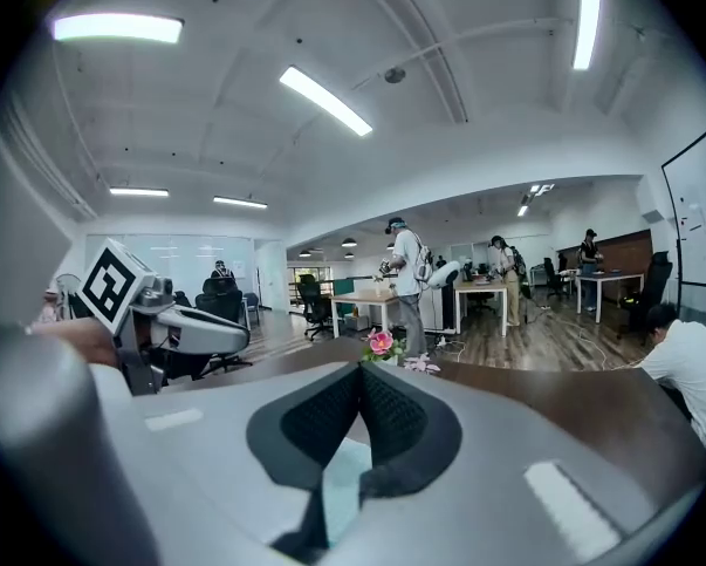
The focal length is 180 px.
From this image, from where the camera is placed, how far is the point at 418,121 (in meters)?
2.15

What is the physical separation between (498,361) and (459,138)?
9.987 feet

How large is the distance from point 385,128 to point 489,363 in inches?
146.03

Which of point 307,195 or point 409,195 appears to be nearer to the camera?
point 409,195

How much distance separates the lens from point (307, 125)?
93.27 inches

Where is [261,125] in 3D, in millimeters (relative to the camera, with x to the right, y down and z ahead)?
(-1606, -2658, 2214)

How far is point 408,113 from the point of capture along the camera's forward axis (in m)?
1.99

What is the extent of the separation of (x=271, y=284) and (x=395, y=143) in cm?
485.4

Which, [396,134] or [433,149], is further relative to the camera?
[396,134]

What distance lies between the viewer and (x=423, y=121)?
2.13m

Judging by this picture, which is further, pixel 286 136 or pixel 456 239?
pixel 456 239

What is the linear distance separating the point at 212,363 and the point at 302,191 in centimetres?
439.9

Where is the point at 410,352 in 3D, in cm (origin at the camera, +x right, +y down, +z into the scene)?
(63.1, 77.4, 184.2)

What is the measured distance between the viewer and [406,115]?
2.05 metres

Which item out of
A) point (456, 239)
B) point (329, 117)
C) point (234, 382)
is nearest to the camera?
point (234, 382)

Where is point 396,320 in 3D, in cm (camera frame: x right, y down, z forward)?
(58.3, 51.1, 232.3)

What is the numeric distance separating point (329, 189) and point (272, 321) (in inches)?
138.99

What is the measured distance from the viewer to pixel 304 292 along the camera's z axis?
2936 millimetres

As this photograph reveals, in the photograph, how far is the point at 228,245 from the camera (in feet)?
13.45

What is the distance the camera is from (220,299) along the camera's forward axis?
5.179 feet

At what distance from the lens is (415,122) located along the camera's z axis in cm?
218.2

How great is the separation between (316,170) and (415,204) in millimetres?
2628

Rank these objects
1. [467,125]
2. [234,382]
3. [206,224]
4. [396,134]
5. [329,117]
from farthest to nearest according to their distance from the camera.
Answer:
1. [206,224]
2. [396,134]
3. [329,117]
4. [467,125]
5. [234,382]
